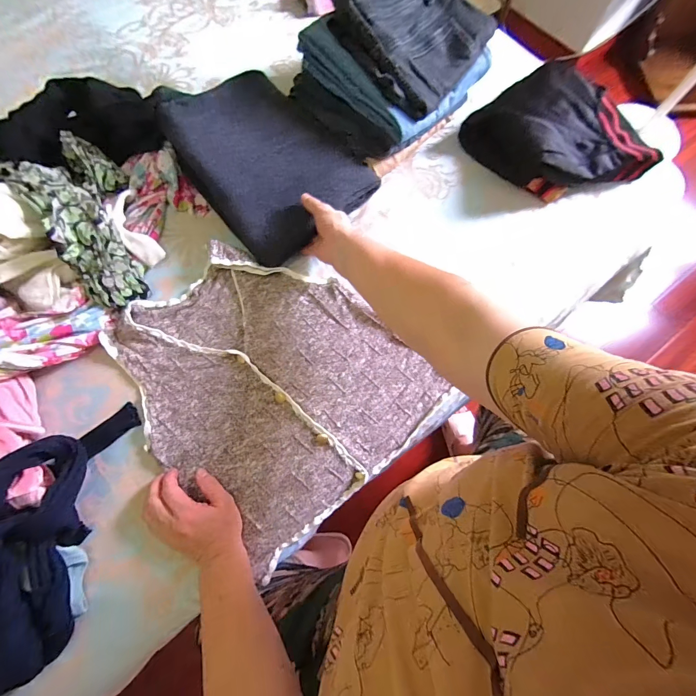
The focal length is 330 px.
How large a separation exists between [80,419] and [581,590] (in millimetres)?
634

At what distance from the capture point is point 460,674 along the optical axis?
19.7cm

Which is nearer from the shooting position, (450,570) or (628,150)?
(450,570)

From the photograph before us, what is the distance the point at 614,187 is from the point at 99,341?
0.967 metres

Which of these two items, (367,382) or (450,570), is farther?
(367,382)

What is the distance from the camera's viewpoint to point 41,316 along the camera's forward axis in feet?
1.681

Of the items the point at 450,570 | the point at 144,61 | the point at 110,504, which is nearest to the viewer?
the point at 450,570

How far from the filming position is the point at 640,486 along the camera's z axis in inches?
6.78

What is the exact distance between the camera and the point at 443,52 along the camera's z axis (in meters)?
0.579

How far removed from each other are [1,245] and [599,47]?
2.262m

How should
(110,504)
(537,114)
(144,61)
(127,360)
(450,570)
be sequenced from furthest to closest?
(144,61) → (537,114) → (127,360) → (110,504) → (450,570)

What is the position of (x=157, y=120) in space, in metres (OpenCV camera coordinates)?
(-0.327, -0.391, 0.575)

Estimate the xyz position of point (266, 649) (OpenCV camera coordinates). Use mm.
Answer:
(-91, 337, 374)

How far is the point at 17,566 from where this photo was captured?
1.357ft

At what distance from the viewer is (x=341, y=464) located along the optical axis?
507mm

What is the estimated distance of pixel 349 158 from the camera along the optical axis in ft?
1.959

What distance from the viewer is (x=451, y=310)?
340mm

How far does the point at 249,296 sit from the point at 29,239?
14.28 inches

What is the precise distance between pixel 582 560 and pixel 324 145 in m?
0.652

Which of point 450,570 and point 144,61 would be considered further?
point 144,61

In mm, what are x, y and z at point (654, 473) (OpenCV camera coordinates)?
(155, 63, 170)

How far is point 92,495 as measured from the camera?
0.483 metres

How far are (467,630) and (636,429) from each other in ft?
0.540
